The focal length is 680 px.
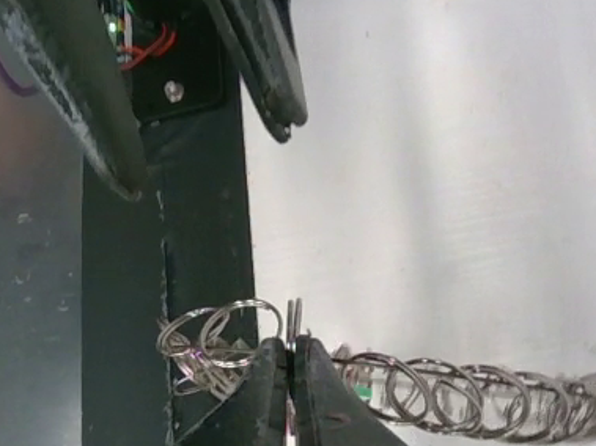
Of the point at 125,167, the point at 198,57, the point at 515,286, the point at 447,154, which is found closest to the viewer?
the point at 125,167

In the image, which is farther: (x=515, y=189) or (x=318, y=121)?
(x=318, y=121)

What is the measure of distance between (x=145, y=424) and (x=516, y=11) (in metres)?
0.35

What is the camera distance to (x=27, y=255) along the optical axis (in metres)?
0.49

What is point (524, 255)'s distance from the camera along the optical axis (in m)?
0.38

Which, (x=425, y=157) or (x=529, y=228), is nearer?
(x=529, y=228)

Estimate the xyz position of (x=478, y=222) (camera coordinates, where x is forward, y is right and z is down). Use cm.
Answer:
(39.6, 10.5, 0.0)

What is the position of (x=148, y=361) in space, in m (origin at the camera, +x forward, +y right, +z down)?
(0.435, -0.097, 0.090)

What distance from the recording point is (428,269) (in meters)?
0.40

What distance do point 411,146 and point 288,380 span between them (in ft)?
1.06

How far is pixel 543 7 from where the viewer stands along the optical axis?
424 mm

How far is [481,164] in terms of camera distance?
0.41 meters

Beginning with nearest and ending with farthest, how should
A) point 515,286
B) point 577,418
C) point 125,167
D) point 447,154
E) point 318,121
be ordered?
point 125,167
point 577,418
point 515,286
point 447,154
point 318,121

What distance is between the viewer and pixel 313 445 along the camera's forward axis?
3.38 inches

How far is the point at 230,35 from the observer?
0.429 feet

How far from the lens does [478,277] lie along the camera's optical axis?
385 mm

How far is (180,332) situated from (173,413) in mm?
52

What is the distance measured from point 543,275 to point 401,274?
79 mm

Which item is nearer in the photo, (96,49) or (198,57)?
(96,49)

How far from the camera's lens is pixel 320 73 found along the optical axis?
0.46m

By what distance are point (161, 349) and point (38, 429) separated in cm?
10.7

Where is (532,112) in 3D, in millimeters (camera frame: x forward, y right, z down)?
(406, 139, -65)
